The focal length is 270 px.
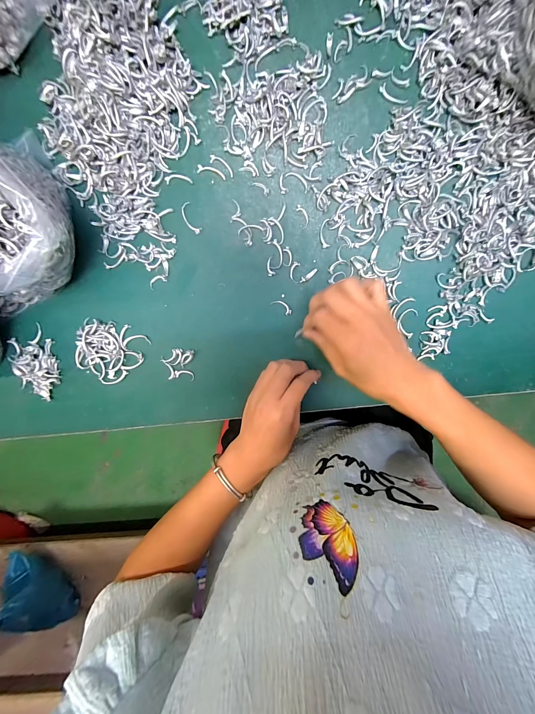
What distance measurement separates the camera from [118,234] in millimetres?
304

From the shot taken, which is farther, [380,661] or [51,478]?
[51,478]

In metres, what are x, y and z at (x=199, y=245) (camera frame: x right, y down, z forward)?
(-0.076, -0.125, 0.309)

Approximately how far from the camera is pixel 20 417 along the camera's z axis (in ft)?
1.08

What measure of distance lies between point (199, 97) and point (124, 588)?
1.641ft

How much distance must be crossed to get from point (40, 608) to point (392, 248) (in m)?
1.25

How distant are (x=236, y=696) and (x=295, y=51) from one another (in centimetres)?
50.7

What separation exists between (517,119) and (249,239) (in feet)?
0.97

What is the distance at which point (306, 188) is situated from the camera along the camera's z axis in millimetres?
300

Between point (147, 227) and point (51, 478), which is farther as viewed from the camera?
point (51, 478)

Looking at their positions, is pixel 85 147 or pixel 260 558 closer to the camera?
pixel 260 558

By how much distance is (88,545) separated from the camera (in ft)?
3.07

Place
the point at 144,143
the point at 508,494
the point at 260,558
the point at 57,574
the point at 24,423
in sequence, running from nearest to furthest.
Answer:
the point at 260,558 < the point at 508,494 < the point at 144,143 < the point at 24,423 < the point at 57,574

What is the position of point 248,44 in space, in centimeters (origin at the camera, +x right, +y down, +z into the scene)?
(-2.0, -32.0, 28.2)

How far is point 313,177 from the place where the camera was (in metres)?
0.30

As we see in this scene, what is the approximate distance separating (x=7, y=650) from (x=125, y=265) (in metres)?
1.50

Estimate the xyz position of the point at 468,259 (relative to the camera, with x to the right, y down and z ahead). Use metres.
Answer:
(0.219, -0.106, 0.300)

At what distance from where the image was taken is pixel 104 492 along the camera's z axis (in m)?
1.11

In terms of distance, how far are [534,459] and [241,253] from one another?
35.5cm

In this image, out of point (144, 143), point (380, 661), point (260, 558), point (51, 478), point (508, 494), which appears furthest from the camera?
point (51, 478)

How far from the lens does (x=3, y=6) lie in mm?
263

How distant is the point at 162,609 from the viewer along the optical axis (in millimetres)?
236

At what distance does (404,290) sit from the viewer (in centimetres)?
30.9
